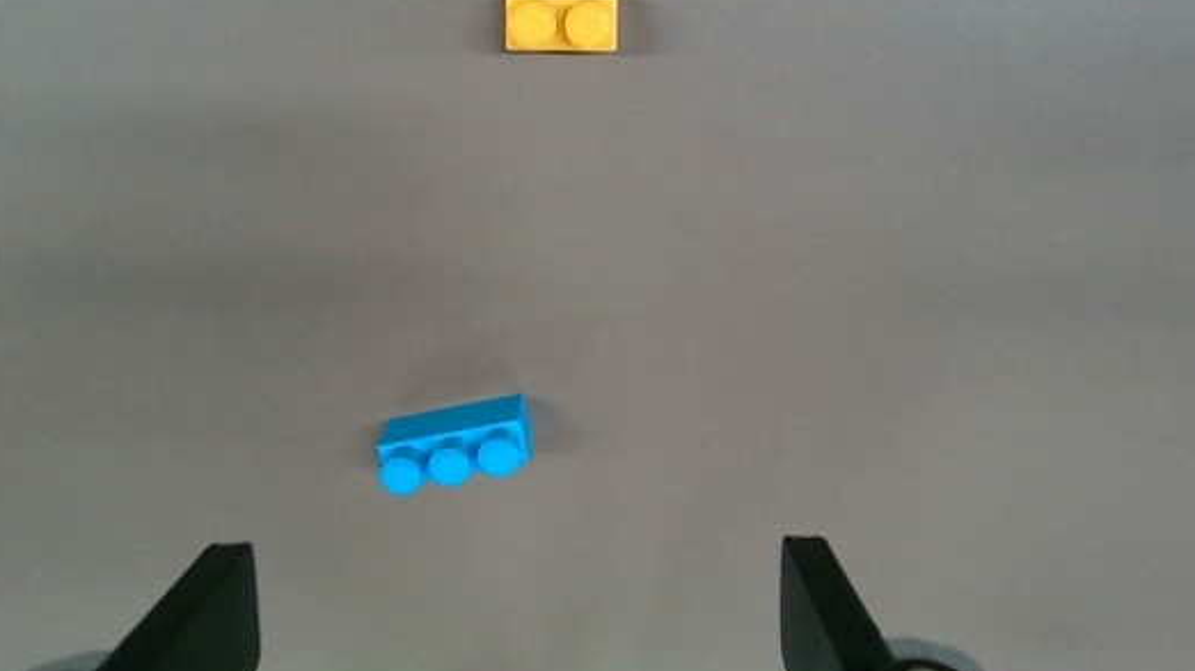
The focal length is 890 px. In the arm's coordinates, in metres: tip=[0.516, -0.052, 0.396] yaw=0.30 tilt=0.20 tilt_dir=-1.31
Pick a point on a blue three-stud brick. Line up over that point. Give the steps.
Blue three-stud brick: at (452, 447)
Where the gripper would land: (565, 133)
Offset right in the image ≈ -0.077 m
Offset up in the image ≈ -0.192 m
Image right, in the arm's axes = (cos(yaw), sin(yaw)) = (cos(0.30), sin(0.30)) = (0.955, 0.296)
Image up, in the arm's axes = (-sin(yaw), cos(yaw)) = (-0.296, 0.955)
Move = offset right * image right + offset up * image up = -0.077 * (0.955, 0.296) + (-0.192) * (-0.296, 0.955) = (-0.017, -0.206) m
Goal = tip + move = (0.516, -0.052) + (-0.017, -0.206) = (0.499, -0.258) m
Distance to move = sqrt((-0.017)^2 + (-0.206)^2) = 0.207 m
Already lined up (within 0.02 m)? 0.207 >= 0.02, so no
